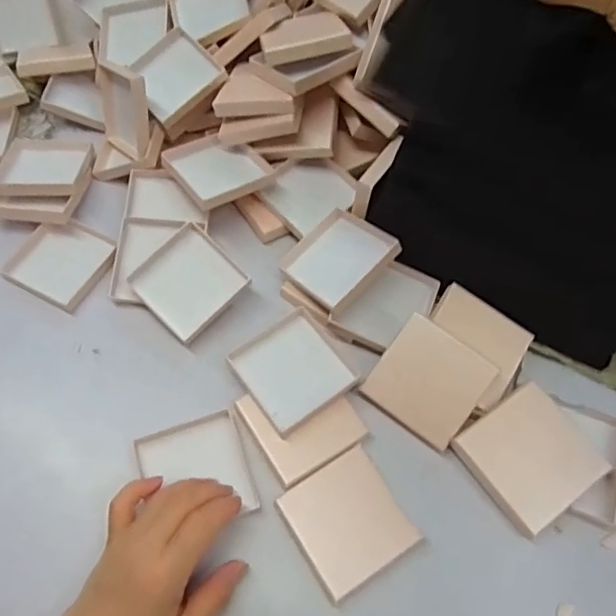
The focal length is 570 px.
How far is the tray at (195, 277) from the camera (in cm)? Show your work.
Edge pixels: (153, 315), (222, 250)
True span ≈ 7.8 cm
Apparent span = √((222 - 153)² + (315 - 250)²) = 95 px
Distance = focal length × true span / apparent span = 570 × 7.8 / 95 = 46.8 cm
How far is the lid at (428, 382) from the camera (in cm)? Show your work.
Edge pixels: (385, 351), (471, 413)
True span ≈ 7.9 cm
Apparent span = √((471 - 385)² + (413 - 351)²) = 106 px
Distance = focal length × true span / apparent span = 570 × 7.9 / 106 = 42.5 cm
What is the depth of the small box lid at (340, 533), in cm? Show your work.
Edge pixels: (311, 474), (377, 573)
True span ≈ 8.2 cm
Apparent span = √((377 - 311)² + (573 - 474)²) = 119 px
Distance = focal length × true span / apparent span = 570 × 8.2 / 119 = 39.3 cm
